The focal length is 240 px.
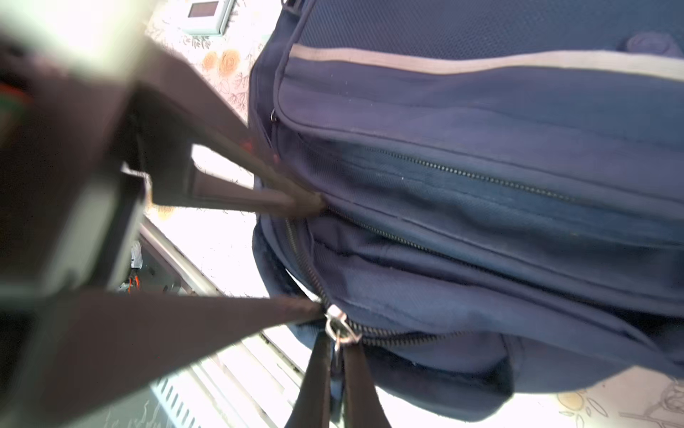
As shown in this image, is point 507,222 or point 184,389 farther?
point 184,389

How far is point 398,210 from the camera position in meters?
0.115

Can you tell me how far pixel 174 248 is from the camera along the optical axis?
0.313 meters

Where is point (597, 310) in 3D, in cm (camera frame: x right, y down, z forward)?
(10.4, 3.8, 9.6)

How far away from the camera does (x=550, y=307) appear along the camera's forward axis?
100 millimetres

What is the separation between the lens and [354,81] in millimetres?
127

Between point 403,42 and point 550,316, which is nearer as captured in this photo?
point 550,316

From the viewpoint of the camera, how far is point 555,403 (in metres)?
0.152

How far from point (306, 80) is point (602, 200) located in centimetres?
13.9

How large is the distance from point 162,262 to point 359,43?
1.090 feet

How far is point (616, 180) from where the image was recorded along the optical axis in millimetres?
78

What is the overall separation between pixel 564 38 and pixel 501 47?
23 millimetres

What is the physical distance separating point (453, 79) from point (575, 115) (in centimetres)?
4.7

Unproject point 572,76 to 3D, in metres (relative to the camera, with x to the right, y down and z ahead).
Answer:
(0.088, -0.046, 0.090)

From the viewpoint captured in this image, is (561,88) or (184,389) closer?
(561,88)

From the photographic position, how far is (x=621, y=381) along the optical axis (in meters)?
0.143

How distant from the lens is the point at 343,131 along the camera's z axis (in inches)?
4.36

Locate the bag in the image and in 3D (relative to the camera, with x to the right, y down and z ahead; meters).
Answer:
(481, 177), at (0.057, -0.011, 0.095)
